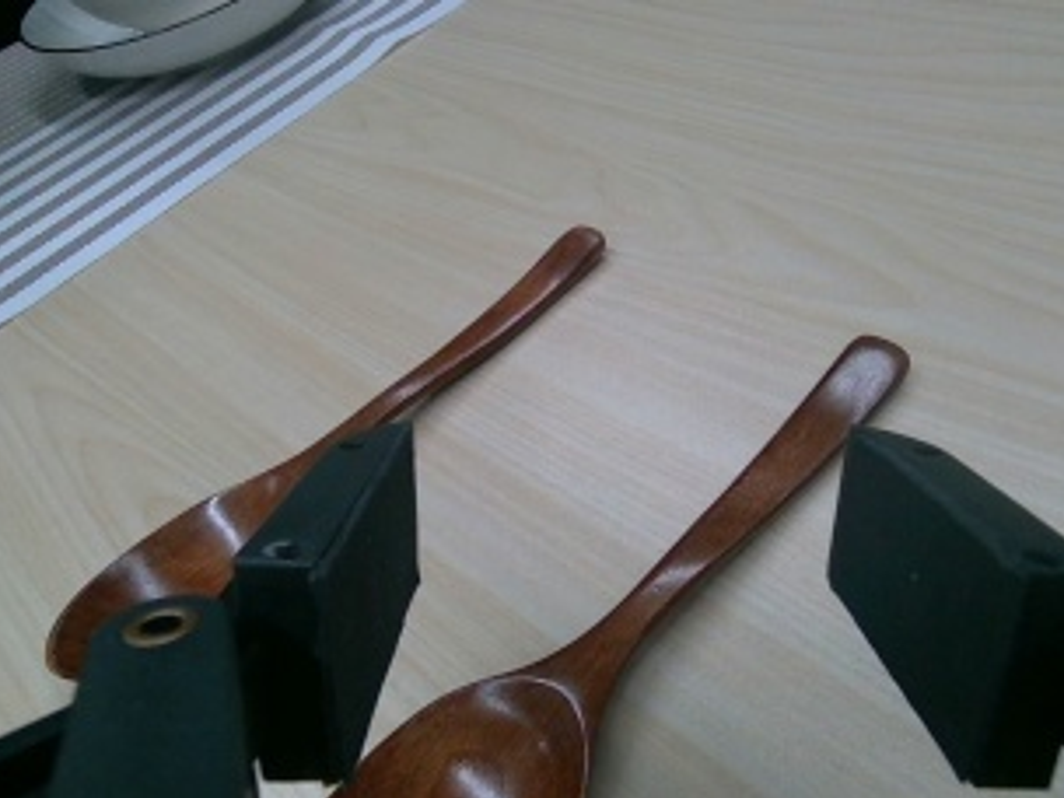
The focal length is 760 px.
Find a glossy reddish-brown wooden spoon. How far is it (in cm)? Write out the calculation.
Location: (180, 561)
Edge pixels: (50, 660), (586, 272)
Apparent size = sqrt((586 - 50)^2 + (660 - 272)^2) = 662 px
Physical size: about 17.3 cm
Depth = focal length * physical size / apparent size = 760 * 17.3 / 662 = 19.9 cm
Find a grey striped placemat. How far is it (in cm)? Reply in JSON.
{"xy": [5, 176], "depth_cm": 37.9}
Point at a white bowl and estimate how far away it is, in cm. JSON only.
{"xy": [113, 50], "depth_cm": 37.7}
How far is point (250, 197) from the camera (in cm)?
31.5
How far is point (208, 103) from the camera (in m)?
0.383
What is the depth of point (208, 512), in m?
0.196
